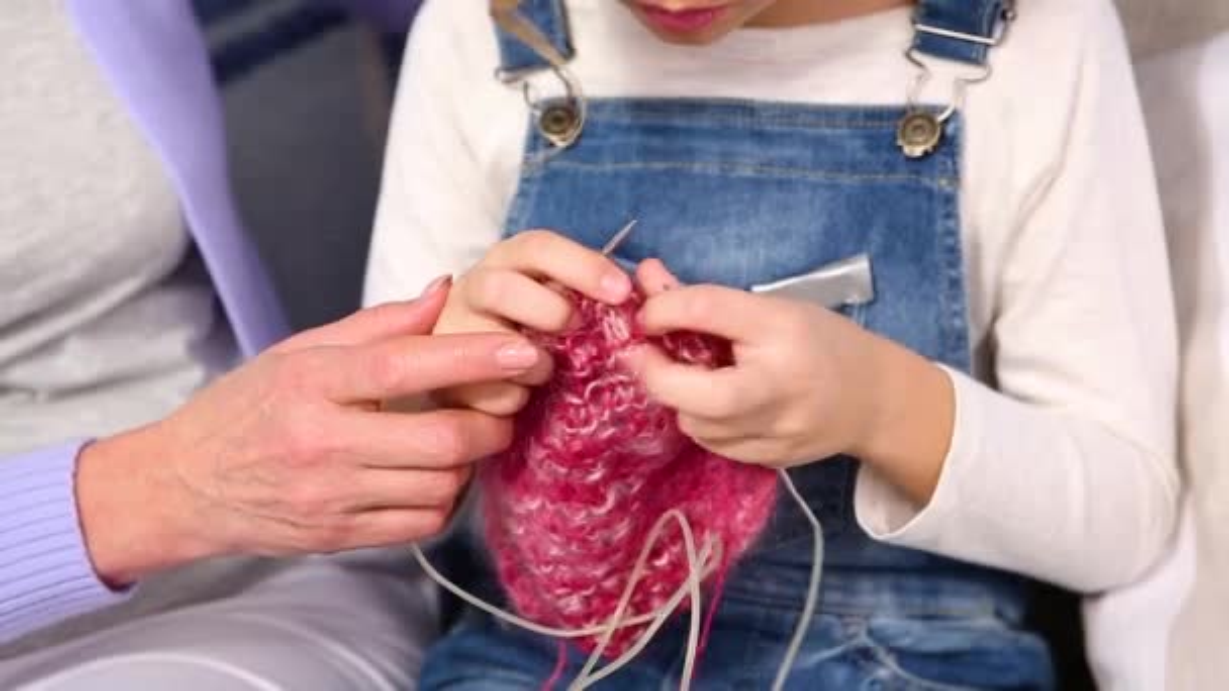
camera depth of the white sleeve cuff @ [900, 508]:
86.1cm
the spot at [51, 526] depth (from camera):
87.3cm
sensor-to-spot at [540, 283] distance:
78.2cm
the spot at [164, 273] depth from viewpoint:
99.4cm
